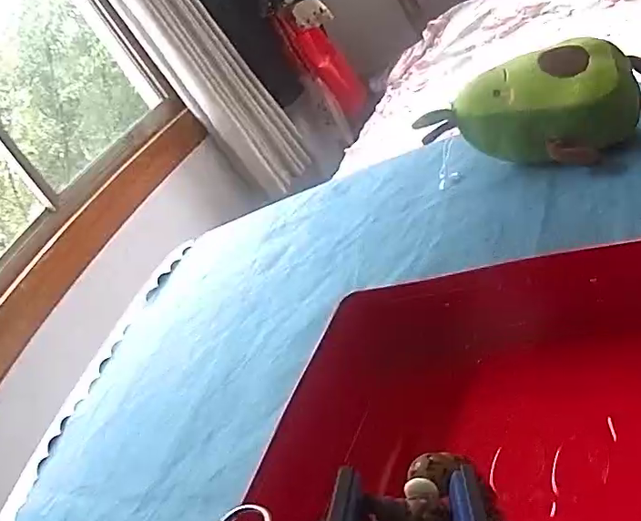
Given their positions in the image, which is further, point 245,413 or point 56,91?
point 56,91

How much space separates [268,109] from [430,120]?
1.716 meters

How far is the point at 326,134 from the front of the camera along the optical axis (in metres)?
2.489

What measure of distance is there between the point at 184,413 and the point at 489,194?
37.7 centimetres

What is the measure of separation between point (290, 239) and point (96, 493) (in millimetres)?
397

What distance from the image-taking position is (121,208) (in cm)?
177.2

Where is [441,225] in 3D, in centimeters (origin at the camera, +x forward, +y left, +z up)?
(53.2, -11.5, 3.5)

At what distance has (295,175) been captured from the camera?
223.7 centimetres

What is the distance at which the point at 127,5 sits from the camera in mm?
1819

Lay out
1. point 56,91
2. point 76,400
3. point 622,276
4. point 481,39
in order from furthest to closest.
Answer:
point 481,39 → point 56,91 → point 76,400 → point 622,276

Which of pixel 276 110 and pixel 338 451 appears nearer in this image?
pixel 338 451

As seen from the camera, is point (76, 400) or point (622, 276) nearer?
point (622, 276)

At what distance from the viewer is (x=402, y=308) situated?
38.6 centimetres

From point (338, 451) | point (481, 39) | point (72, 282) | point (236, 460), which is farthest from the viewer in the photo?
point (481, 39)

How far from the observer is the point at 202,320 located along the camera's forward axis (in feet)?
2.306

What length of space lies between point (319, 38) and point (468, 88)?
1943 millimetres

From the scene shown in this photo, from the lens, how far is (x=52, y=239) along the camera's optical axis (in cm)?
158.1

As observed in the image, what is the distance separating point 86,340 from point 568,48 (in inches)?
58.90

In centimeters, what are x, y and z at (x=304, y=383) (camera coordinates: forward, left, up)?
(35.7, 1.1, -7.9)

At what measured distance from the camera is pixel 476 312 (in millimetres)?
360

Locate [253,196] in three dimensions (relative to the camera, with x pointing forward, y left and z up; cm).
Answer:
(221.2, 26.8, 25.7)

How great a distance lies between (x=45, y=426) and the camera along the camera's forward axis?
54.66 inches
